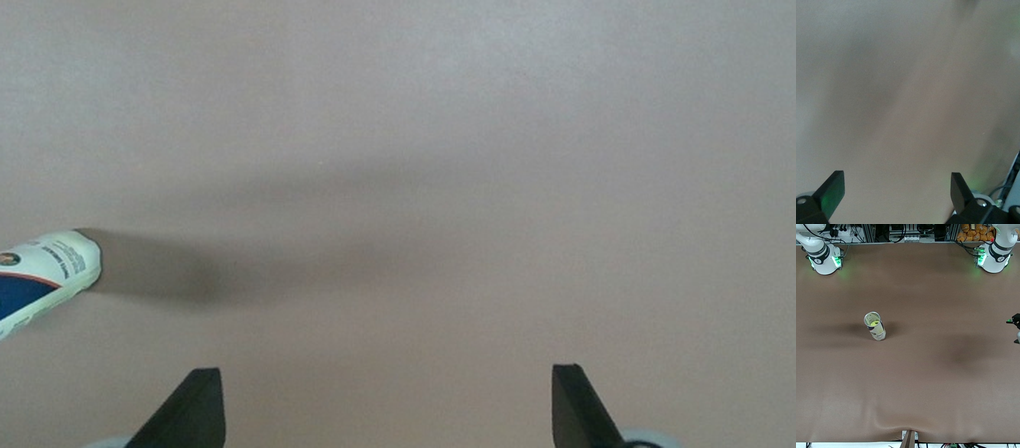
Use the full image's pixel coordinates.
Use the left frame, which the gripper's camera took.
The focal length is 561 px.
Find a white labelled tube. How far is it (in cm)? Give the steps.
Pixel: (25, 276)
Opposite edges: (0, 253), (37, 317)
Span in pixels = √((37 - 0)² + (317 - 253)²) = 74 px
Physical span ≈ 6.8 cm
Depth = focal length · physical span / span in pixels = 561 · 6.8 / 74 = 51.6 cm
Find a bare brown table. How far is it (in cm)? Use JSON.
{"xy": [508, 41], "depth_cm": 59.1}
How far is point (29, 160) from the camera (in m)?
0.614
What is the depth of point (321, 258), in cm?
63.0
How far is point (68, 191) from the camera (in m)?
0.619
